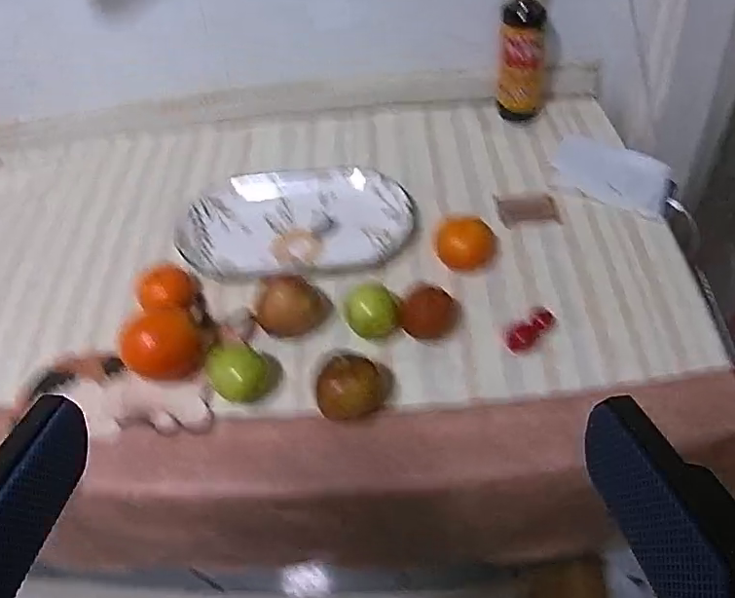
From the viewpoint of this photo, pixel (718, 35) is 62.0 cm away.
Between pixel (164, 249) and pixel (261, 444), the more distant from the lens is pixel (164, 249).
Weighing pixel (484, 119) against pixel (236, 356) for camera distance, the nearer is pixel (236, 356).
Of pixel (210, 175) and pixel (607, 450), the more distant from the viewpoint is pixel (210, 175).
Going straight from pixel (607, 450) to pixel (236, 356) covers 48.6 cm.
